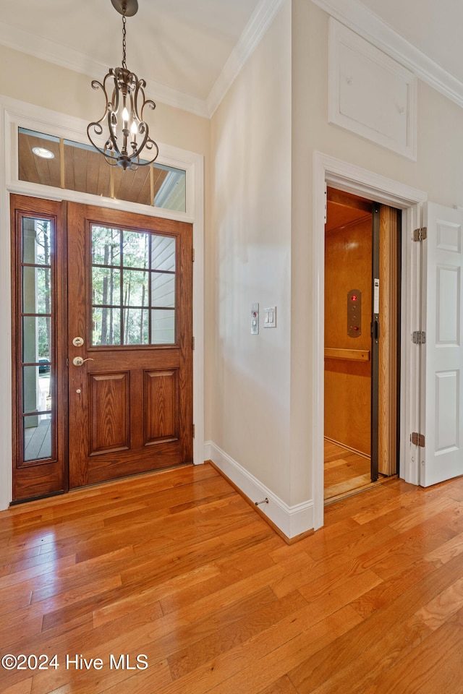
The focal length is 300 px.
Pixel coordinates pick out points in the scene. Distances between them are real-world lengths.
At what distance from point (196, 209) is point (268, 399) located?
1.75 m

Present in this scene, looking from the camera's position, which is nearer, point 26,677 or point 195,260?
point 26,677

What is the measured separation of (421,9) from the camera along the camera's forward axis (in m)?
1.76

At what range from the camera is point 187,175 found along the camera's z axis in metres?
2.58

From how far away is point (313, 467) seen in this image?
173 centimetres

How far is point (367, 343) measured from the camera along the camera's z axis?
8.83ft

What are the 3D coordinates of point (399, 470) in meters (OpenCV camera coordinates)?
(1.33, 0.97, 2.37)

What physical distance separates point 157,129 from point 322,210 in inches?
64.7

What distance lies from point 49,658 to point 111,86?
333cm

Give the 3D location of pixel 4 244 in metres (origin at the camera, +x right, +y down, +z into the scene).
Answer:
(-1.48, -0.67, 1.96)

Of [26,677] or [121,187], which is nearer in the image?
[26,677]

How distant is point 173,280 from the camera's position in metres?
2.54

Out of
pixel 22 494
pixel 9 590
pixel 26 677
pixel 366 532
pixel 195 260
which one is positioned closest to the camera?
pixel 26 677

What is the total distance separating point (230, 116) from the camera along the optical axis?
2291 mm

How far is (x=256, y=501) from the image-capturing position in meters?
1.96

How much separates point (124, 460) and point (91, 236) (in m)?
1.74

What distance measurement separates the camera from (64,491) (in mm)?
2162

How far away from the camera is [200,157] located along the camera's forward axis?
102 inches

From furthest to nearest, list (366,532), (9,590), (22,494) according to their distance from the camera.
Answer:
1. (22,494)
2. (366,532)
3. (9,590)

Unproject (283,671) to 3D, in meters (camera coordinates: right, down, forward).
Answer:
(0.18, 1.10, 1.02)

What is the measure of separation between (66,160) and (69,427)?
1.93 metres

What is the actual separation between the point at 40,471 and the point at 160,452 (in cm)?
85

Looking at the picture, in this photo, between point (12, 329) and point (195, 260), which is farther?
point (195, 260)
